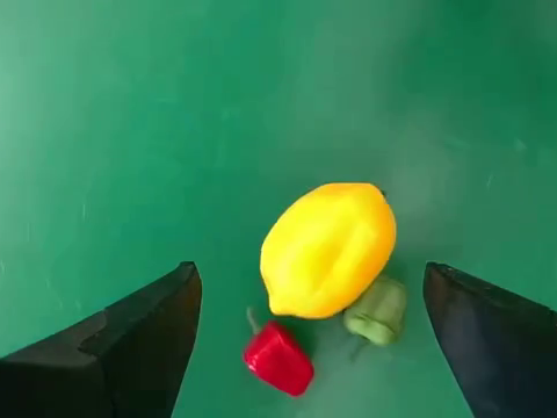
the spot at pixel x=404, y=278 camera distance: 0.178 m
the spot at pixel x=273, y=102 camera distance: 0.186 m
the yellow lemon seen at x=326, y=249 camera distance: 0.133 m
